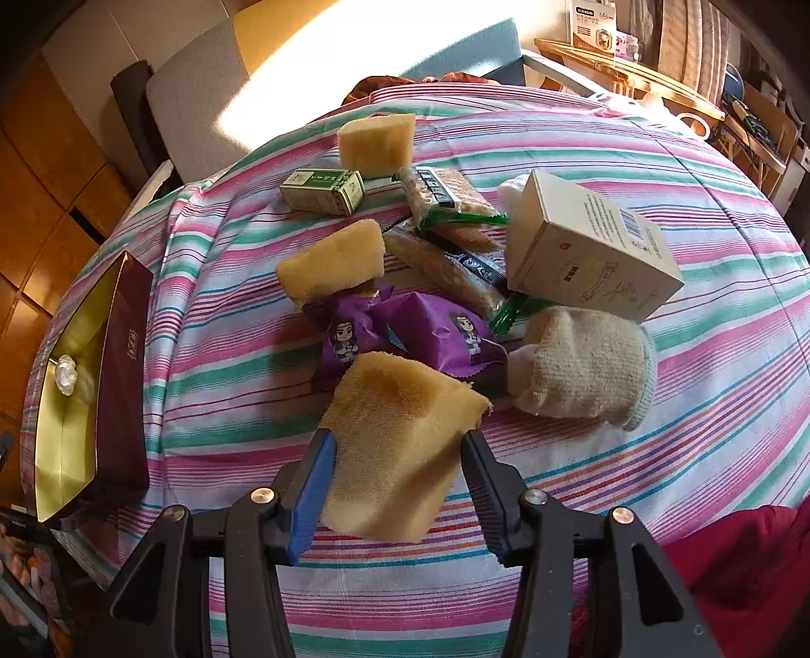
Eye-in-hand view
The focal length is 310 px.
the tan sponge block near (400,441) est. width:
5.7 cm
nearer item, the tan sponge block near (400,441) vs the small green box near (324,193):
the tan sponge block
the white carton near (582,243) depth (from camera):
11.8 cm
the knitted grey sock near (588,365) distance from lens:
11.7 cm
